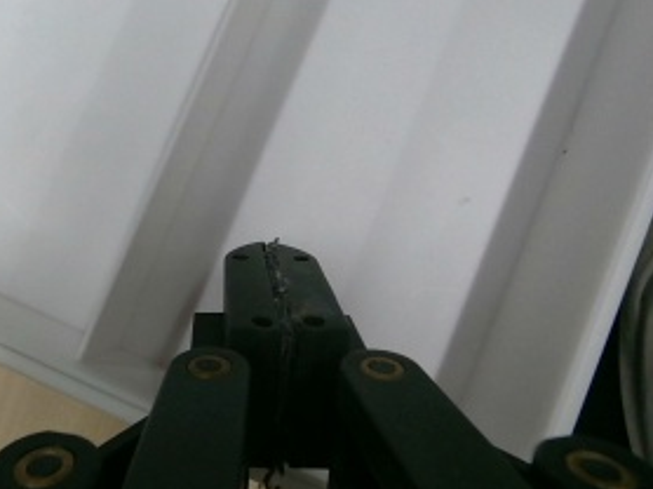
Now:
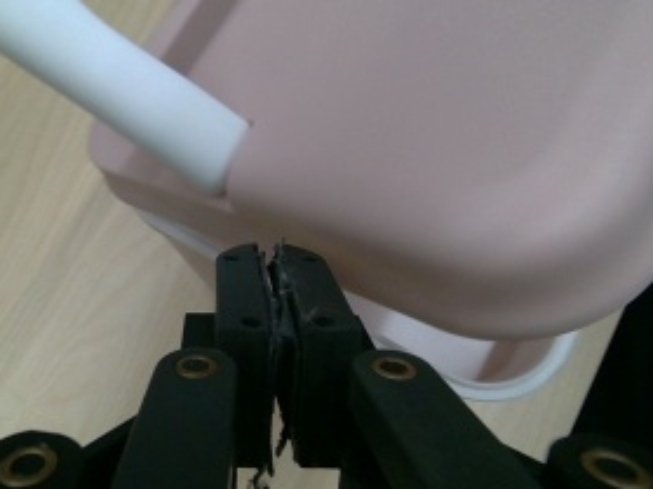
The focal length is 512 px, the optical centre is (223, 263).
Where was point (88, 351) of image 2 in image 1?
out of view
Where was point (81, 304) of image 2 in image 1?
out of view
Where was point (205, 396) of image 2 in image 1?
on the gripper
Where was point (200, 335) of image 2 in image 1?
on the gripper
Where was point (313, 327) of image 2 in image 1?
on the gripper
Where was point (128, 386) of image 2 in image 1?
out of view
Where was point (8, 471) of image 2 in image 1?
on the gripper
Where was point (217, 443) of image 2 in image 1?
on the gripper
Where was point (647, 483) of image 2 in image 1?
on the gripper
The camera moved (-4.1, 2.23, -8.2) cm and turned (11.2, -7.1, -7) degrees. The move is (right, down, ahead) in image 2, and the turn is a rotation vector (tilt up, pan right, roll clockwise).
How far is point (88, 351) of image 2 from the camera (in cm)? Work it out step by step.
In image 1: out of view, so can't triangulate
Depth ~ 30.8 cm
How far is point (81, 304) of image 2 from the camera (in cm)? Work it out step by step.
In image 1: out of view, so can't triangulate
Depth ~ 31.7 cm
